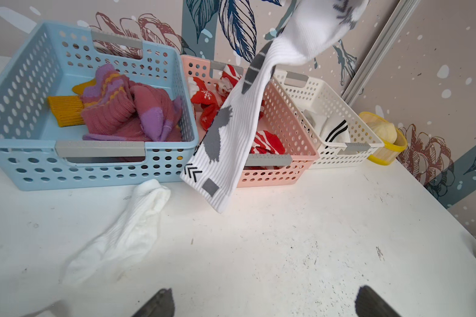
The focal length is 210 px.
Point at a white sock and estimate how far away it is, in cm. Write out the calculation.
Position in the image: (123, 245)
Edge pixels: (108, 229), (142, 259)
Apparent size = √((142 - 108)² + (259 - 229)²) = 45 px
True size ≈ 5.3 cm
Depth = focal length · true size / apparent size = 210 · 5.3 / 45 = 24.7 cm
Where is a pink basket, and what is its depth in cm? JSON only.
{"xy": [282, 117], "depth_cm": 46.2}
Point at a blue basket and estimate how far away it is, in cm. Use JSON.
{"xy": [46, 70], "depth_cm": 33.3}
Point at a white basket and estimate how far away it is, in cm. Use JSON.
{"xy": [313, 96], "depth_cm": 67.5}
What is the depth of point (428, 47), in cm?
63.1
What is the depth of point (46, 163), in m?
0.226
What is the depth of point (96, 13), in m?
0.417
